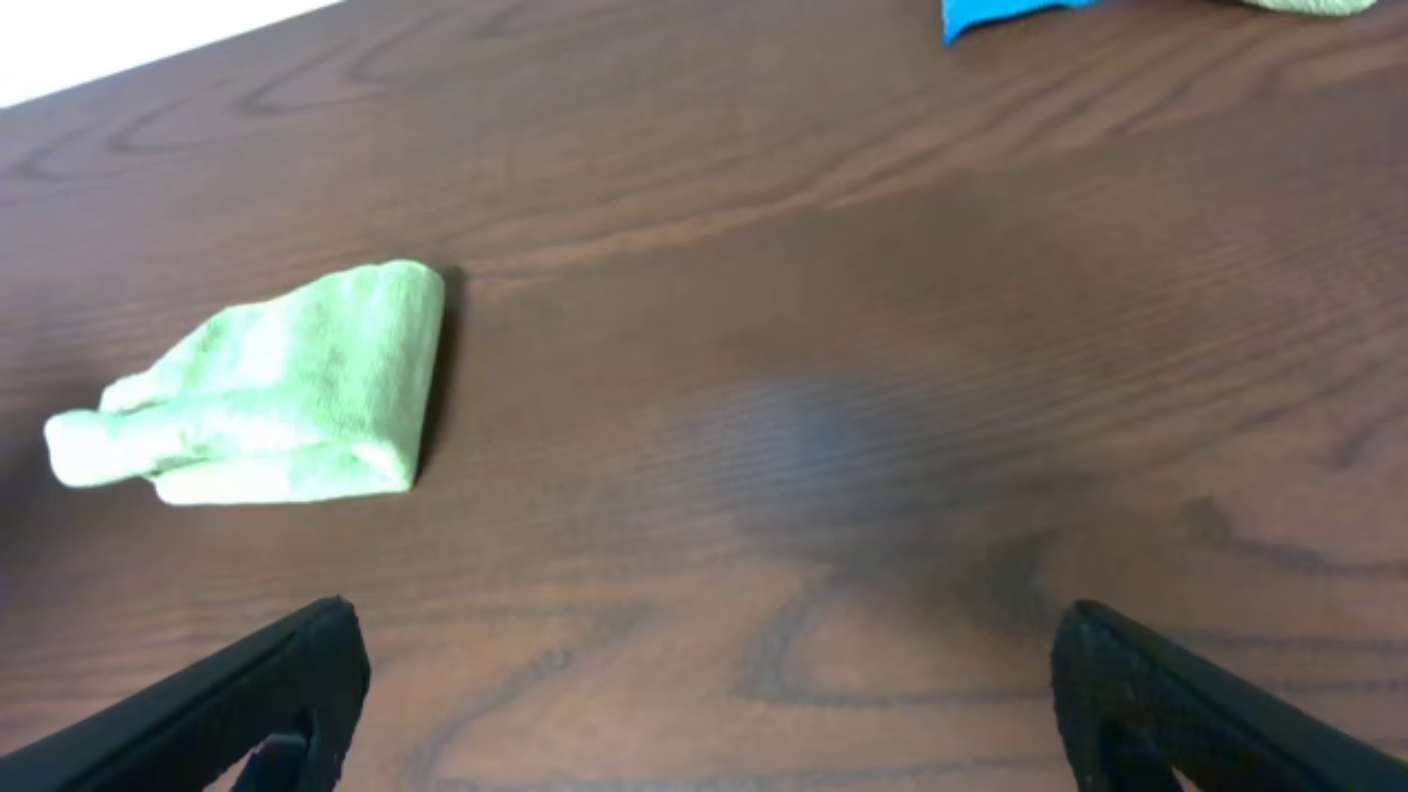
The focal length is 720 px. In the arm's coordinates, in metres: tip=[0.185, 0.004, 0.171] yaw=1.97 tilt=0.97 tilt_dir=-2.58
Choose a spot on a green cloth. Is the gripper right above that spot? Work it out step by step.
Green cloth: at (271, 416)
Spot straight below the gripper: (815, 746)
Error right in the image ≈ -0.223 m
Error up in the image ≈ 0.128 m
Image right, in the arm's axes = (cos(yaw), sin(yaw)) = (cos(1.97), sin(1.97)) = (-0.389, 0.921)
Image up, in the arm's axes = (-sin(yaw), cos(yaw)) = (-0.921, -0.389)
Move = error right × image right + error up × image up = -0.223 × (-0.389, 0.921) + 0.128 × (-0.921, -0.389) = (-0.031, -0.255) m
Target = tip + move = (0.185, 0.004) + (-0.031, -0.255) = (0.154, -0.251) m
Length of the move = √((-0.031)² + (-0.255)²) = 0.257 m
Lined up (within 0.02 m)? 0.257 ≥ 0.02, so no
